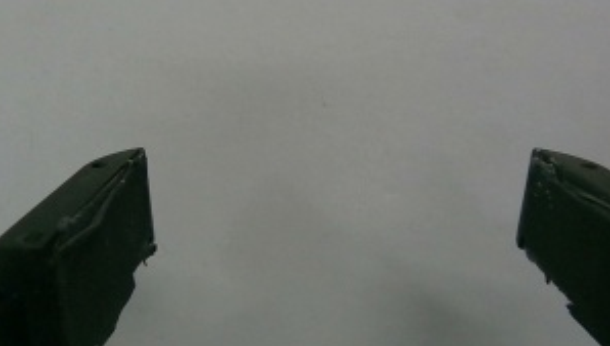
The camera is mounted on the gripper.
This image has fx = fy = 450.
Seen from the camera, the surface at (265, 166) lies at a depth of 14.7 cm.
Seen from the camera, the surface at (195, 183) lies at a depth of 14.2 cm.
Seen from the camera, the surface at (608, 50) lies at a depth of 18.3 cm.
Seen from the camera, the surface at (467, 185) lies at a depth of 14.9 cm.
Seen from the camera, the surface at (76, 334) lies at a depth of 6.7 cm.
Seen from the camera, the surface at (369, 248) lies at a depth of 13.6 cm.
